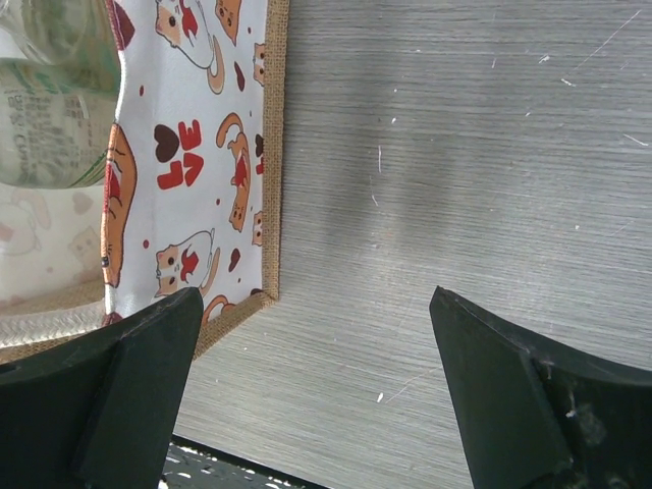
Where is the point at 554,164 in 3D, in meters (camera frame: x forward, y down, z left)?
(0.226, -0.048, -0.134)

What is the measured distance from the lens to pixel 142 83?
0.14 m

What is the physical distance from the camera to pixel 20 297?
0.25 meters

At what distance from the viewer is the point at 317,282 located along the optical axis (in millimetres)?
288

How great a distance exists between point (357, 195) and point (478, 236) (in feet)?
0.27

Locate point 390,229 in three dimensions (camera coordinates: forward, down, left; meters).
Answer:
(0.263, -0.013, -0.046)

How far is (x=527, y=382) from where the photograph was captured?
8.1cm

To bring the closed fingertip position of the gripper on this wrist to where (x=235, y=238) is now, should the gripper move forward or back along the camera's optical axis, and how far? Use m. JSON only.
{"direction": "forward", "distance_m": 0.092}

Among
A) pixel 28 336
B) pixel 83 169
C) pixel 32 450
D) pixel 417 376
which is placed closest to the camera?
pixel 32 450

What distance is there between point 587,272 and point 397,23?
0.605 feet

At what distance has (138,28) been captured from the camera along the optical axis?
0.13 meters

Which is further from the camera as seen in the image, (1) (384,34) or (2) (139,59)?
(1) (384,34)

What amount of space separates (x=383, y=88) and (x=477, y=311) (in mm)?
175

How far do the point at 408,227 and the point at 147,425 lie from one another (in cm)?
19.6

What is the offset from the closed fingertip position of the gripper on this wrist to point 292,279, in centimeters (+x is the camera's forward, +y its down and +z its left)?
(14.4, 0.5, 1.8)

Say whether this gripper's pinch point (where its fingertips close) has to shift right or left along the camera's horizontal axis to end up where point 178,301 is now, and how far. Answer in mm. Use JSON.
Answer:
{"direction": "left", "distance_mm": 43}

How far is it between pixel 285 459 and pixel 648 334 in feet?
0.90

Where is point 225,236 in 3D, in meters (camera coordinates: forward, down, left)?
(0.226, -0.007, 0.053)

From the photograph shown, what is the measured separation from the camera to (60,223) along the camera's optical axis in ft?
0.91

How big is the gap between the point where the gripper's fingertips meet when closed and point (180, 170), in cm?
8.1

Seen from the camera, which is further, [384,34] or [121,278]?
[384,34]

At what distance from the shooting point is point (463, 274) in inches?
10.06

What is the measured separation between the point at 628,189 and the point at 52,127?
305 millimetres

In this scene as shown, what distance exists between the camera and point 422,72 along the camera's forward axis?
0.24m

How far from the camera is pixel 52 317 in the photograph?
0.19 meters

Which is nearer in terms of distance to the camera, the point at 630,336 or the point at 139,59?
the point at 139,59

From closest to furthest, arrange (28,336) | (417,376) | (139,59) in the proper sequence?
(139,59) → (28,336) → (417,376)
